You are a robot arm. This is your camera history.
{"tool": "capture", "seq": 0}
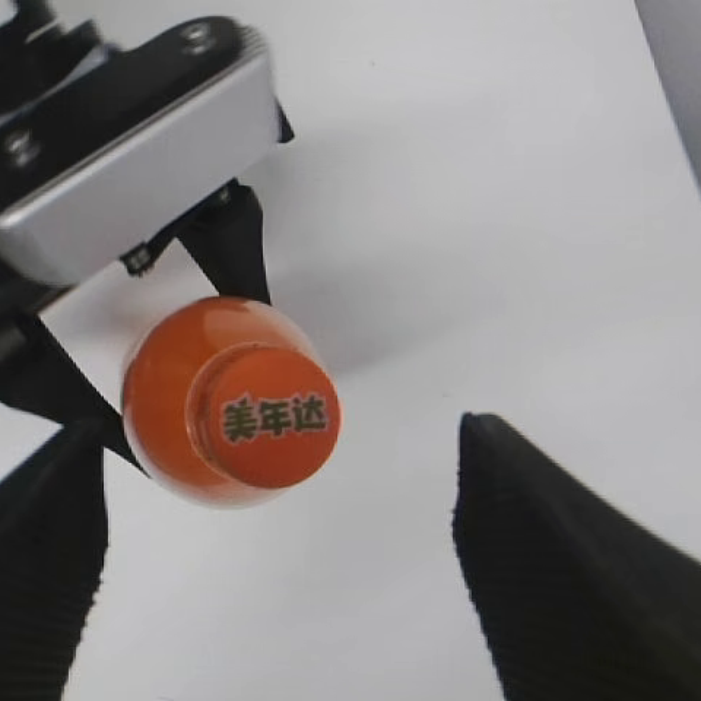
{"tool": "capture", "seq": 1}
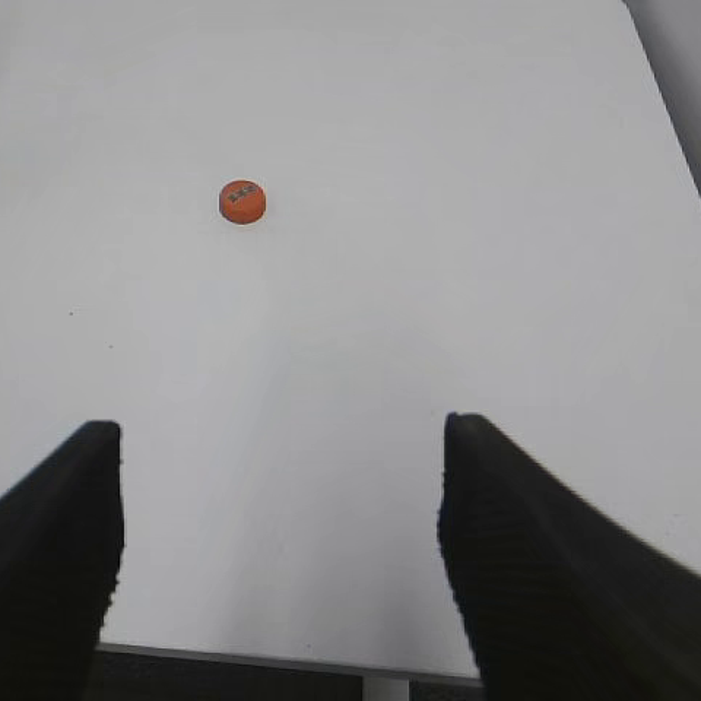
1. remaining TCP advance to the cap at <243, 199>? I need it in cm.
Roughly 34.4 centimeters
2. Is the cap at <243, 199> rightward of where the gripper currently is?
No
